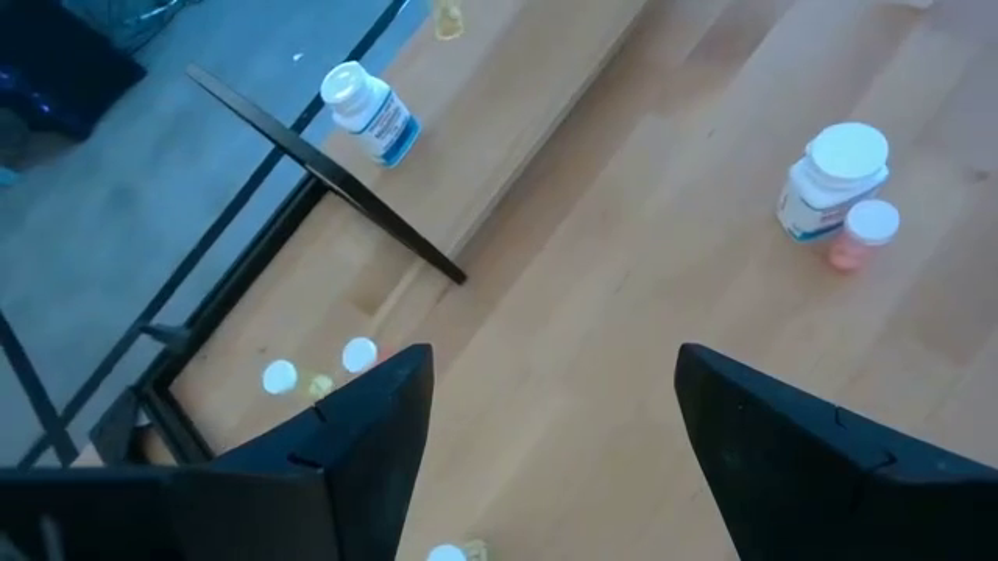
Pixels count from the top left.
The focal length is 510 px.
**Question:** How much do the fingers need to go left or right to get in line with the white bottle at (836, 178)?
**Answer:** right by 18.9 cm

